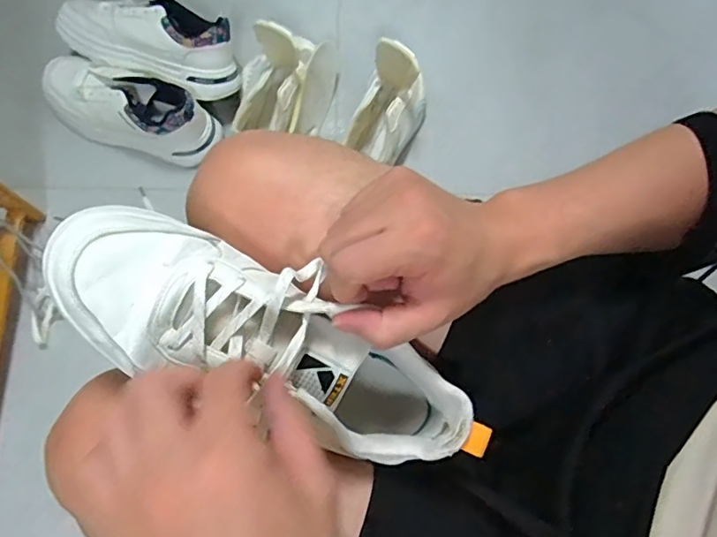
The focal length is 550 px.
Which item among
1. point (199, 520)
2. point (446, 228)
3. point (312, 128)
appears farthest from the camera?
point (312, 128)

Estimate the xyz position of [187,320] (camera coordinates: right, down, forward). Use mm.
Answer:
(-103, 31, 333)

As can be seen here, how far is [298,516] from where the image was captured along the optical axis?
0.233 metres

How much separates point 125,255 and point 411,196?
0.557ft

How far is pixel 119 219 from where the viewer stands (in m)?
0.336

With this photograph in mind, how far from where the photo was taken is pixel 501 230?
0.347 metres

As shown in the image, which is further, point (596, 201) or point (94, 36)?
point (94, 36)

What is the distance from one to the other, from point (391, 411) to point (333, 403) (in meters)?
0.096

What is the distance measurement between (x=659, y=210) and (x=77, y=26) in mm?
866

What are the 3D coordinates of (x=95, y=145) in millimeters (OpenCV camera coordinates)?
(-429, -201, 902)

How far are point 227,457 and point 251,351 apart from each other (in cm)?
11.8

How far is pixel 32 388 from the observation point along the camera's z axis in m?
0.885

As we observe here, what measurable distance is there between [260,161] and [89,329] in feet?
0.519

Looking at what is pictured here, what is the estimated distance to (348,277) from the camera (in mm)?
307

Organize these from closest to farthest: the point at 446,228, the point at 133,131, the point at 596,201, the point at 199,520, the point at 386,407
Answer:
the point at 199,520
the point at 446,228
the point at 596,201
the point at 386,407
the point at 133,131

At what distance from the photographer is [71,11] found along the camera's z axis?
846 mm

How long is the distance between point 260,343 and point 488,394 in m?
0.185

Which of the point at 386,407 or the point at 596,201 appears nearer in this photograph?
the point at 596,201

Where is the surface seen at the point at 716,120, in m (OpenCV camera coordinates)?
(0.232, -0.096, 0.358)

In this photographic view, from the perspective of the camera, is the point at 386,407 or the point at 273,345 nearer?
the point at 273,345

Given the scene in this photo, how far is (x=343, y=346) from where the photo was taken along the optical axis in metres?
0.354

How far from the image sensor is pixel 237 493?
22.0 centimetres

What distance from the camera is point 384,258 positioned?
304 mm
